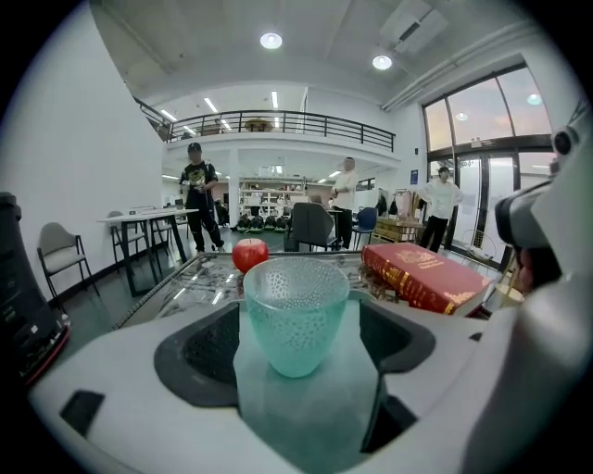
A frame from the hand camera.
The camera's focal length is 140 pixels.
Is the distance from the camera to pixel [347, 268] smaller than the distance from the camera to pixel [321, 135]?
A: No B: Yes
B
What is the distance between the camera and pixel [364, 119]?
A: 7.03 meters B: 3.71 meters C: 13.33 meters D: 25.25 meters
B
Where along the depth axis is pixel [277, 241], counting from the camera?
A: 4.06 meters B: 5.70 meters C: 2.07 meters D: 2.90 meters
D
Can you tell how far pixel [407, 170] is from the camera?
A: 3.57 meters B: 6.79 meters C: 12.90 meters D: 24.51 meters
A
What's the camera's distance to pixel [407, 147]?
A: 1.56 meters B: 3.40 meters C: 2.30 meters
B
